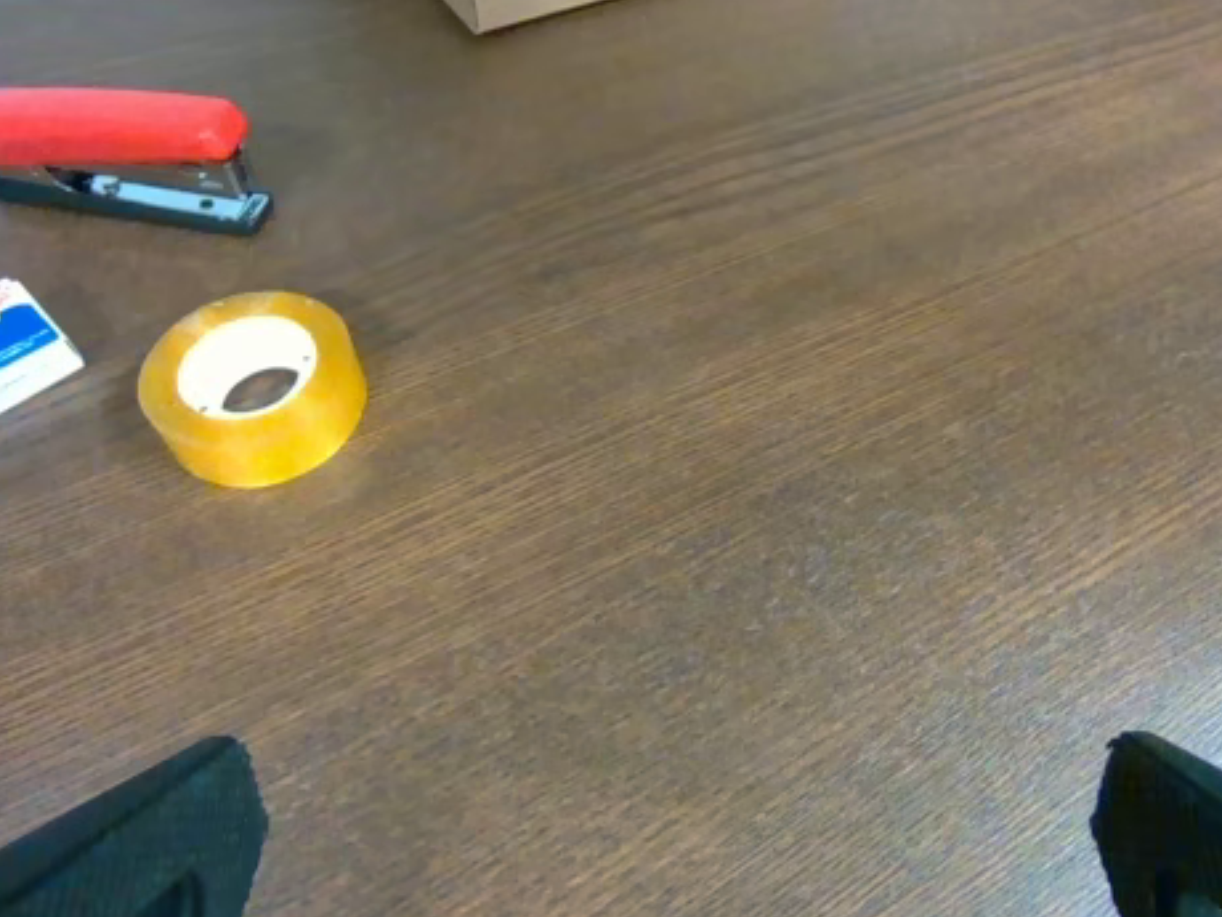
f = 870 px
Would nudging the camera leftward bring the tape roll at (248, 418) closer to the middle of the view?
yes
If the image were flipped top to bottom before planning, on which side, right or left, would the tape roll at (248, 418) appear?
left
